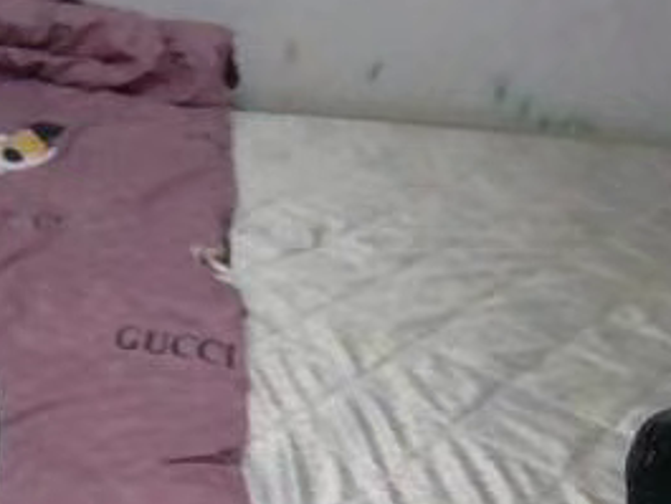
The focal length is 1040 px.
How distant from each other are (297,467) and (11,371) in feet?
0.763

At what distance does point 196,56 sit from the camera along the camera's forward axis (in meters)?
1.290

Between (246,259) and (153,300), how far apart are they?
7.06 inches

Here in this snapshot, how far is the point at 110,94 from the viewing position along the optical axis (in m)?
1.277

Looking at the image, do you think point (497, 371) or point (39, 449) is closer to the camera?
point (39, 449)

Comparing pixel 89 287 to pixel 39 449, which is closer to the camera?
pixel 39 449

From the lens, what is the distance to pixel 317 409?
0.809m

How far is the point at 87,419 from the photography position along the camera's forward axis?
729 millimetres

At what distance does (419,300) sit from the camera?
1.000m

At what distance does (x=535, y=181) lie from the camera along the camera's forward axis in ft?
4.405

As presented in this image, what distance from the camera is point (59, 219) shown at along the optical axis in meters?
0.987

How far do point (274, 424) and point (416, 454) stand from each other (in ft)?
0.364

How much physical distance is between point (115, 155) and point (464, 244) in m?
0.395

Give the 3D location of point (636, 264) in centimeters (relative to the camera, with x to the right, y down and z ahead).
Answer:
(32.9, 1.7, 115.9)

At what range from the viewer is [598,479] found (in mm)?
783

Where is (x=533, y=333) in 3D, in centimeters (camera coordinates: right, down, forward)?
(18.3, 7.8, 97.6)

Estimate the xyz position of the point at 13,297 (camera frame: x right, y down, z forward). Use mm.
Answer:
(-274, 39, 852)

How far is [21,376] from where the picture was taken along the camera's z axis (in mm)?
762

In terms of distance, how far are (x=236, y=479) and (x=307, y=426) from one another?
0.100 meters

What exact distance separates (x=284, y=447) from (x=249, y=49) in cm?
78.4
